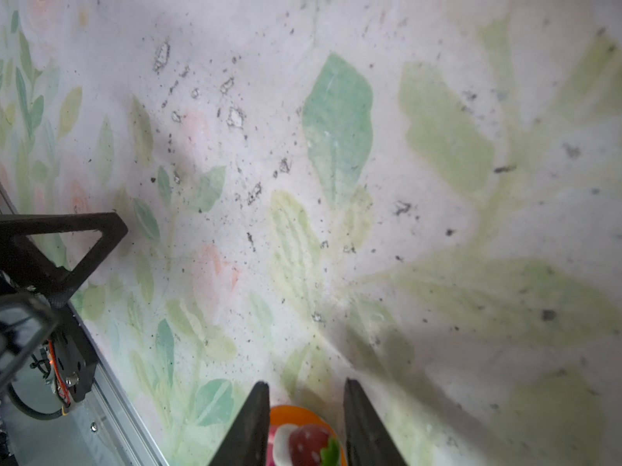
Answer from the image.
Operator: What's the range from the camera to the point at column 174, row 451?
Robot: 18.9 centimetres
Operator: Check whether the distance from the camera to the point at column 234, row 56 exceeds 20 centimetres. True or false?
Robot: False
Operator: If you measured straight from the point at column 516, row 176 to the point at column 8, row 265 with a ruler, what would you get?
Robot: 27.3 centimetres
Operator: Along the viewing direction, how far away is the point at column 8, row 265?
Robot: 16.4 centimetres
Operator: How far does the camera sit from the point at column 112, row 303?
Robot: 21.6 centimetres
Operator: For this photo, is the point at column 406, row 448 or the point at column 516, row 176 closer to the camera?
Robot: The point at column 516, row 176
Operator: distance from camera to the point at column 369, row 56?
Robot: 9.9 centimetres
